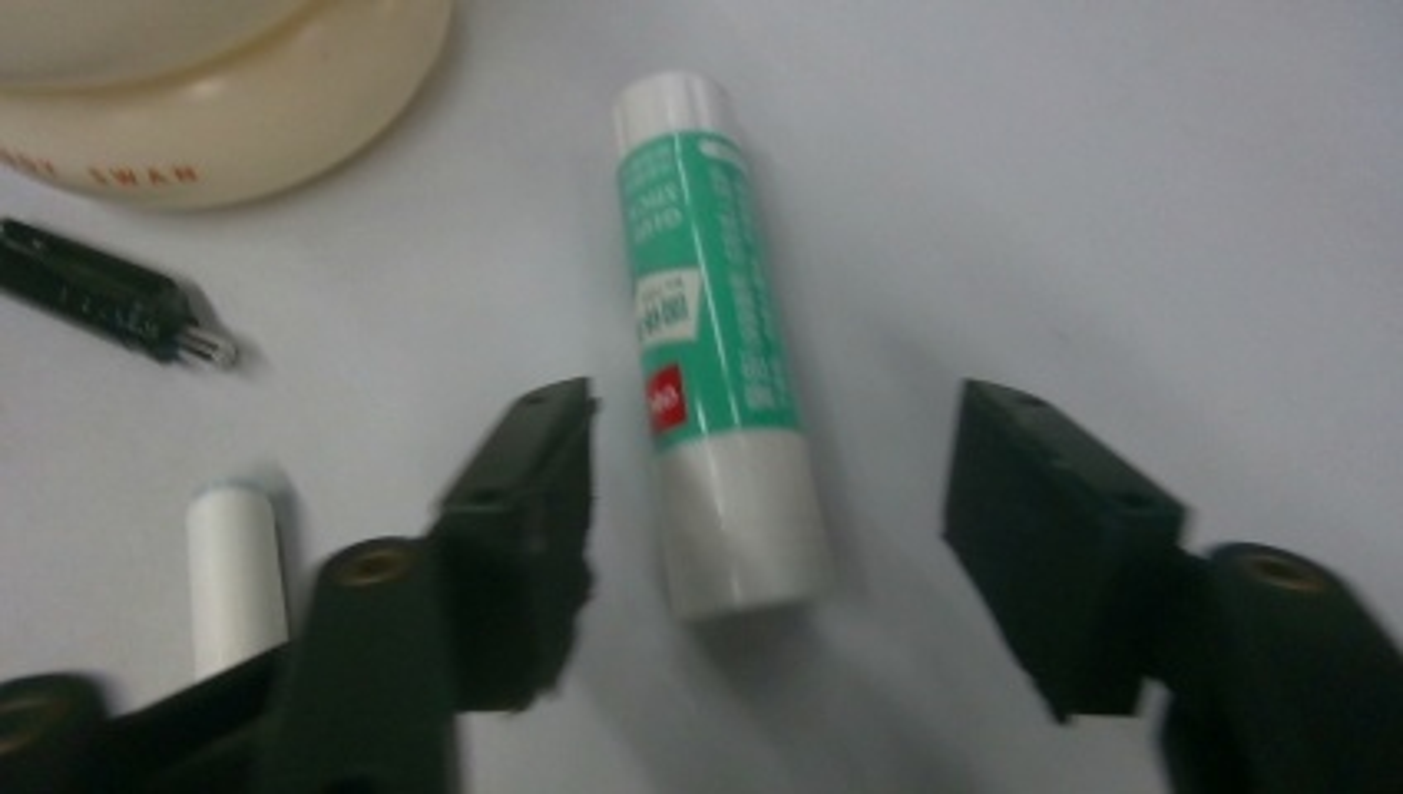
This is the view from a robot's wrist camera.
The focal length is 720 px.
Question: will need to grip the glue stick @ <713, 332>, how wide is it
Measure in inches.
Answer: approximately 0.9 in

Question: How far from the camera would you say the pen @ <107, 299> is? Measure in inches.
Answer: approximately 5.3 in

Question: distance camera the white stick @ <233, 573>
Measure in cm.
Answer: approximately 11.7 cm

